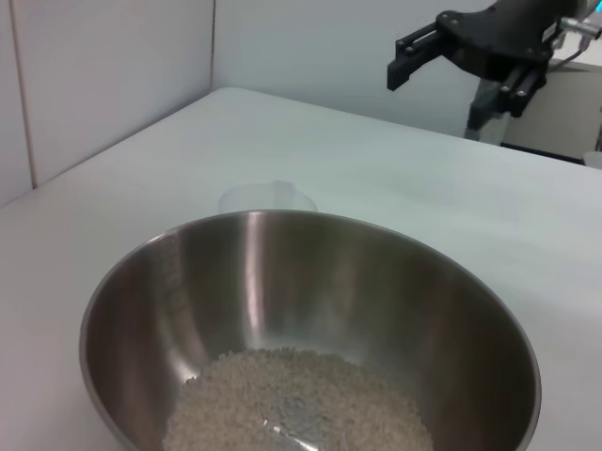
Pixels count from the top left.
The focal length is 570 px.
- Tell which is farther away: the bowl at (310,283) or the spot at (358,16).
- The spot at (358,16)
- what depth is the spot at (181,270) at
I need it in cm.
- 35 centimeters
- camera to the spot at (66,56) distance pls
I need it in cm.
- 53 centimeters
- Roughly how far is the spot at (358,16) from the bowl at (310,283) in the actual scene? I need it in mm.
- 510 millimeters
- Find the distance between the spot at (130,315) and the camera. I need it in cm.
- 31 centimeters
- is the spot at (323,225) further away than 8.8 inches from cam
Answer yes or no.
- Yes
